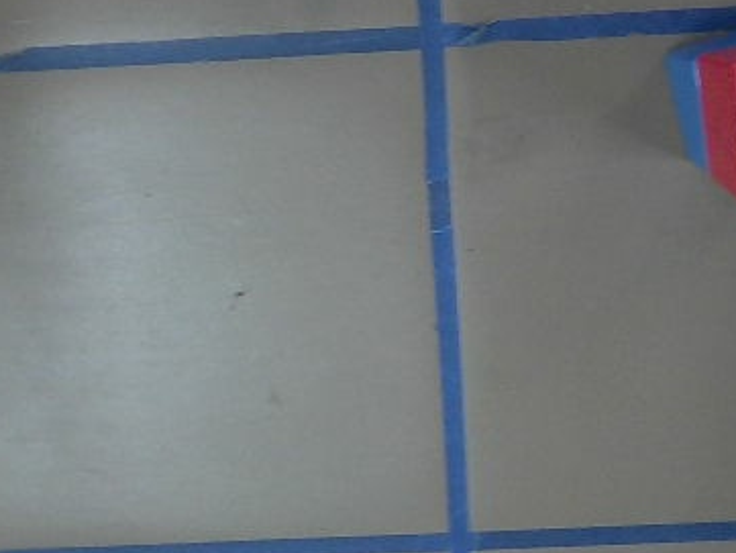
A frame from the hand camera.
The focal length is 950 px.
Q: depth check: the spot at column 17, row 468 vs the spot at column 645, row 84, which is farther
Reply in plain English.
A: Of the spot at column 17, row 468 and the spot at column 645, row 84, the more remote from the camera is the spot at column 17, row 468.
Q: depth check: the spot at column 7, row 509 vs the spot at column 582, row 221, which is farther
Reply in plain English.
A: Of the spot at column 7, row 509 and the spot at column 582, row 221, the more remote from the camera is the spot at column 7, row 509.
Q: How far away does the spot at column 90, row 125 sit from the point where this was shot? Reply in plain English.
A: The distance between the camera and the spot at column 90, row 125 comes out to 0.420 m.
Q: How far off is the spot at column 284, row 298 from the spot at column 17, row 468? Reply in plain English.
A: In the real scene, the spot at column 17, row 468 and the spot at column 284, row 298 are separated by 0.157 m, point to point.
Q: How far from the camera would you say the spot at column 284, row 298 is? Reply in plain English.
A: The spot at column 284, row 298 is at a depth of 0.435 m.
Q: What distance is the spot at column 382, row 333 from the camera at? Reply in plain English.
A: Along the camera's viewing axis, the spot at column 382, row 333 is 0.435 m out.
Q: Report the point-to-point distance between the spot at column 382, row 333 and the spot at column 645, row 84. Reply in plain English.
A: The spot at column 382, row 333 and the spot at column 645, row 84 sit about 0.160 m from each other.
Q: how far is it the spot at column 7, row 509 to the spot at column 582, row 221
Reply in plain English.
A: Straight-line distance, the spot at column 7, row 509 to the spot at column 582, row 221: 0.308 m.
